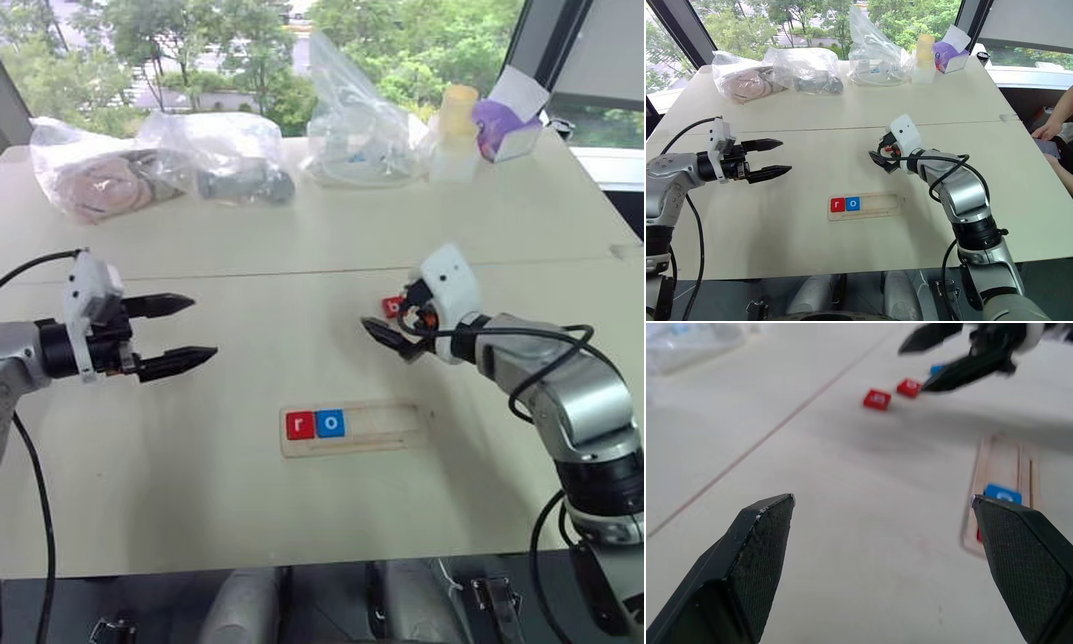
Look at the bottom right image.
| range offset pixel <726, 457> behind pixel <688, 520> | 5.1 centimeters |
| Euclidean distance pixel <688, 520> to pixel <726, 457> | 7.6 centimeters |
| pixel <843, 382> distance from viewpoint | 37.7 centimeters |
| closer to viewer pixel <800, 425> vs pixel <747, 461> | pixel <747, 461> |
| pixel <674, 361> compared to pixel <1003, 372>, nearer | pixel <1003, 372> |
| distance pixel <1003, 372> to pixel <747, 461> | 25.7 centimeters |
